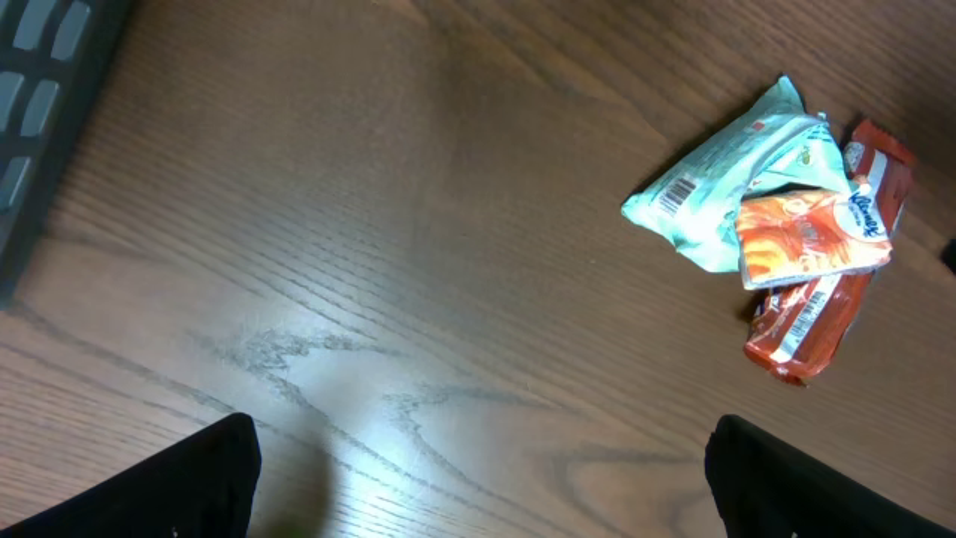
(1) If this photo were flipped upside down, would the green packet at (x=771, y=151) appear above the orange packet at (x=811, y=232)?
Solution: no
(2) On which side should I place a label so it stays clear of the orange packet at (x=811, y=232), left or right?
Solution: left
